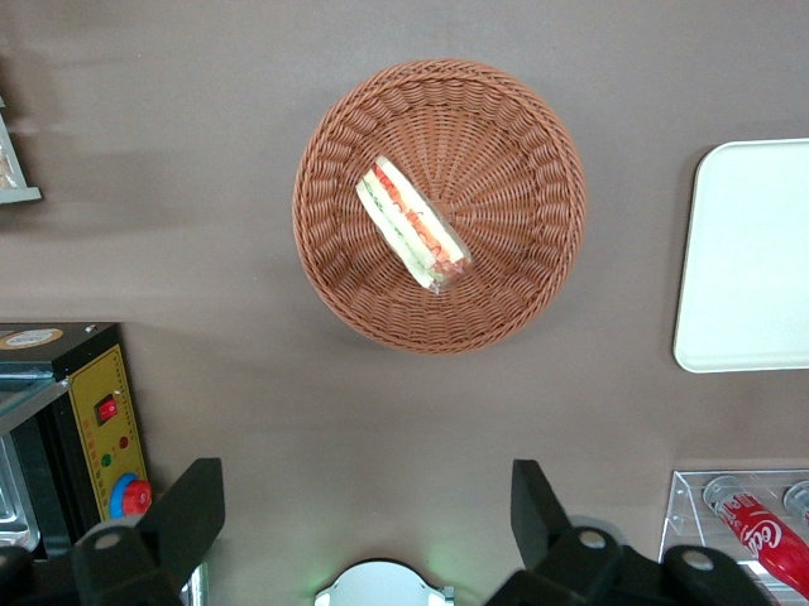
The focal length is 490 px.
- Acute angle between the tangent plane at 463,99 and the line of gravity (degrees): 27°
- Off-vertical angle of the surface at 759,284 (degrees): 90°
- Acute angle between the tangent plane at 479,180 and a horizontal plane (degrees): 2°
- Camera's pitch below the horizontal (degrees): 73°
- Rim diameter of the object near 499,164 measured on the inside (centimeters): 27.3 centimeters
